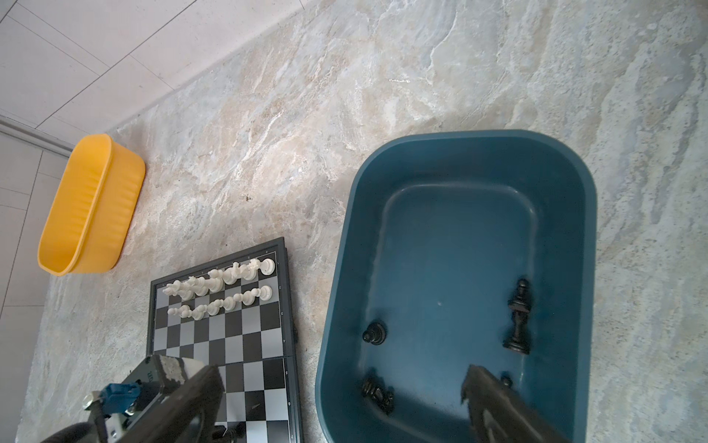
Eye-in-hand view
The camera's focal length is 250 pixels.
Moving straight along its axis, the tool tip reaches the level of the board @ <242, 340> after 0.150 m.
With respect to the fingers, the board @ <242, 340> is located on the left.
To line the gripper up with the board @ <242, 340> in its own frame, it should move 0.114 m to the left and 0.144 m down.
